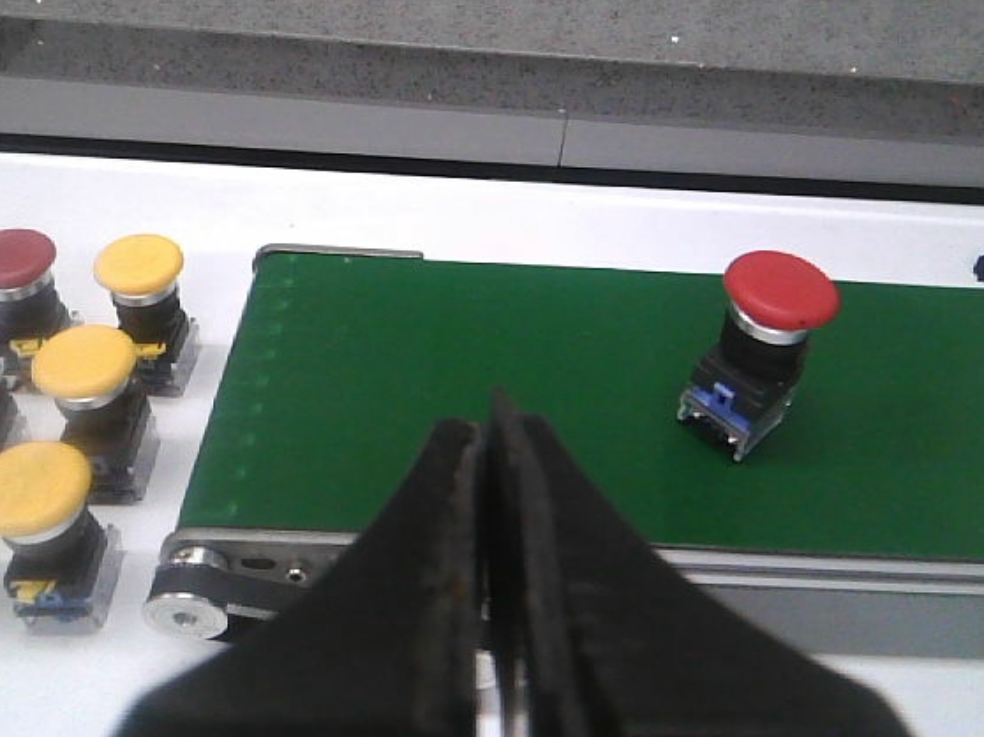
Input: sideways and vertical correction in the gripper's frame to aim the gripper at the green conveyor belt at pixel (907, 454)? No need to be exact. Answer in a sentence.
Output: Move the gripper 7 inches right and 5 inches down.
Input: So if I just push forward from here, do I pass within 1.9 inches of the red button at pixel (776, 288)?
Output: No.
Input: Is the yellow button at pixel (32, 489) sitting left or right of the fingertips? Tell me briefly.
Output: Hmm, left.
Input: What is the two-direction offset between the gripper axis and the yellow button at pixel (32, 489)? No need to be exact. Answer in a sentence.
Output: To line the gripper up with the yellow button at pixel (32, 489) in its own frame, it should move 6 inches left and 4 inches down.
